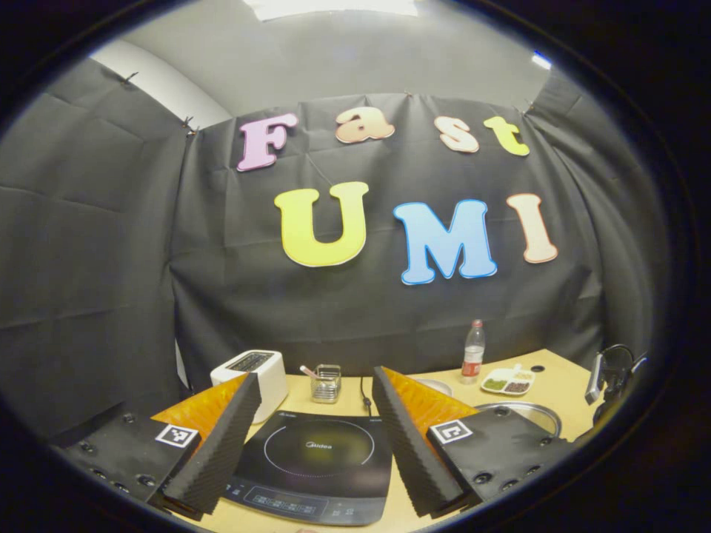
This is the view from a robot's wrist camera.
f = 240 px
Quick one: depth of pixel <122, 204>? 558 mm.
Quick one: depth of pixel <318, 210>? 854 mm.
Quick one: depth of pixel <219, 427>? 66 mm.
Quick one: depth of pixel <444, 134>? 882 mm.
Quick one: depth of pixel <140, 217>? 653 mm.
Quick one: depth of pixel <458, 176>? 856 mm.
